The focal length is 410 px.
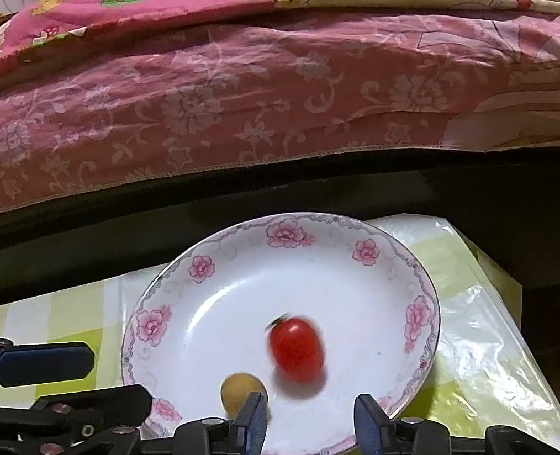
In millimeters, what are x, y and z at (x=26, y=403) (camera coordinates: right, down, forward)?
(-186, 115, 233)

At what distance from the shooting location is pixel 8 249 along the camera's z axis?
1.041 feet

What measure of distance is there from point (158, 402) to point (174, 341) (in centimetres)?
5.1

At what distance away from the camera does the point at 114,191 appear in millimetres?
309

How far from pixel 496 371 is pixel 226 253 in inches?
7.48

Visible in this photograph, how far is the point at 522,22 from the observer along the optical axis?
0.268 m

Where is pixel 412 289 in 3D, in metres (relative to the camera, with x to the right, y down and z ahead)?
(0.074, 0.034, 0.220)

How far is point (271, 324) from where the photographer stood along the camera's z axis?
247 mm

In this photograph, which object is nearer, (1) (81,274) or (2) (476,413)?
(2) (476,413)

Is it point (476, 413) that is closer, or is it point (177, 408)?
point (476, 413)

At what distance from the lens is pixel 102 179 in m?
0.302

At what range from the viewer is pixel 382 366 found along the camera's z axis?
20.1 cm

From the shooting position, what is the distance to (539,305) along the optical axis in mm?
547

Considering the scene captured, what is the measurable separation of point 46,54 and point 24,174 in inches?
4.09

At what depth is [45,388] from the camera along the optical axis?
9.55 inches

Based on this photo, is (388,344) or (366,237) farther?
(366,237)

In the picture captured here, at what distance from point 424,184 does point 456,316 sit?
112mm

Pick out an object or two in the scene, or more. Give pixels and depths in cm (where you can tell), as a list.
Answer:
- pink floral cover [309, 81]: 27.5 cm
- small tan round fruit [242, 390]
- red cherry tomato [296, 349]: 20.2 cm
